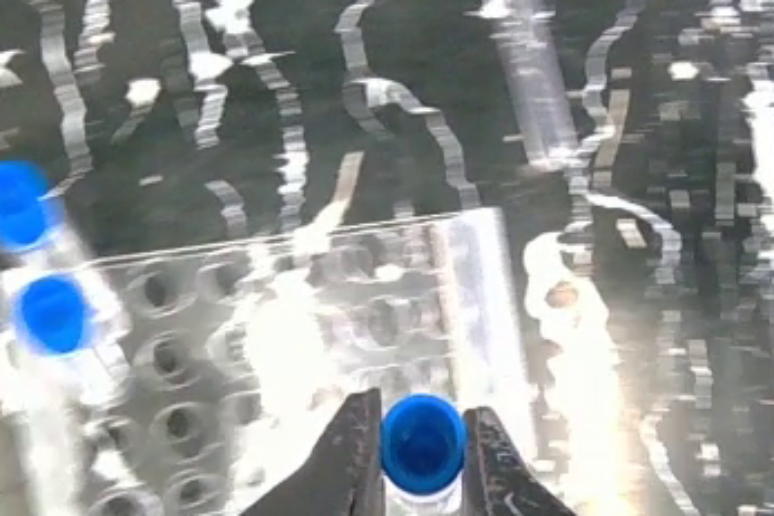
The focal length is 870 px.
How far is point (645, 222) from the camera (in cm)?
31.1
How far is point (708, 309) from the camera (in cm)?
31.9
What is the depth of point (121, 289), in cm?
24.9
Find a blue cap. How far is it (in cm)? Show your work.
Position in the image: (422, 432)
Edge pixels: (416, 494), (428, 396)
Span in the image = sqrt((428 - 416)**2 + (494 - 396)**2) = 99 px
True span ~ 1.4 cm
Depth = focal length * true span / span in the image = 870 * 1.4 / 99 = 12.3 cm
